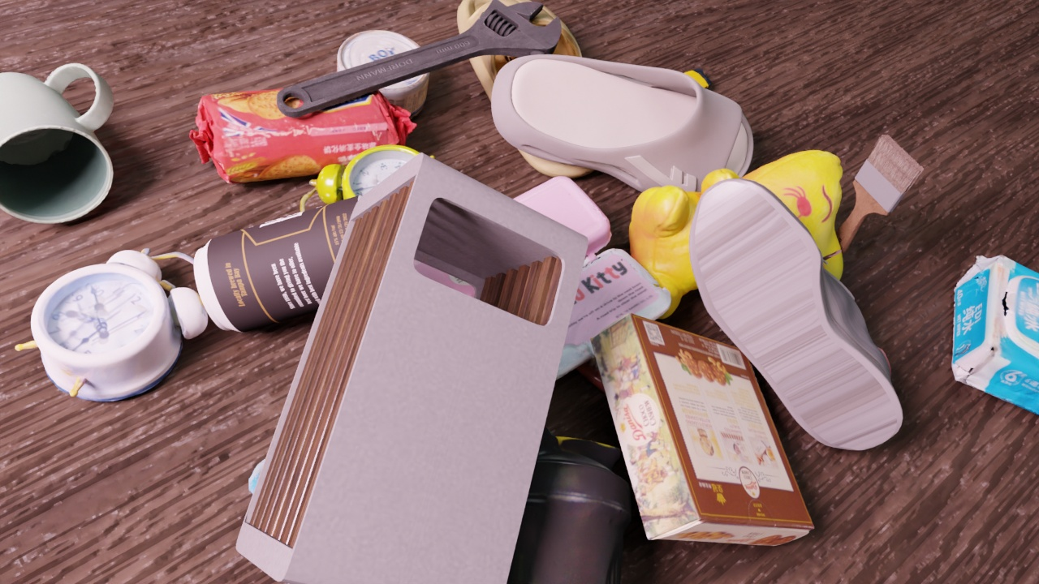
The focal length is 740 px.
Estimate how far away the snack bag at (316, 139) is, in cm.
62.4
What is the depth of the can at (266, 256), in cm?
53.6
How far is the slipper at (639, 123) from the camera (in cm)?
65.2
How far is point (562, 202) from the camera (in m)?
0.553
